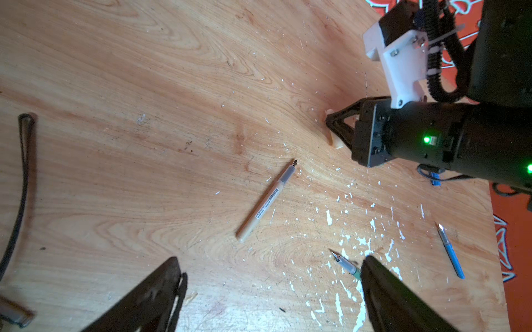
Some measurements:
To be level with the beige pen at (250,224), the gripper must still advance 10.3 centimetres.
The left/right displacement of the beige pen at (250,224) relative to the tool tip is 2.1 centimetres left.
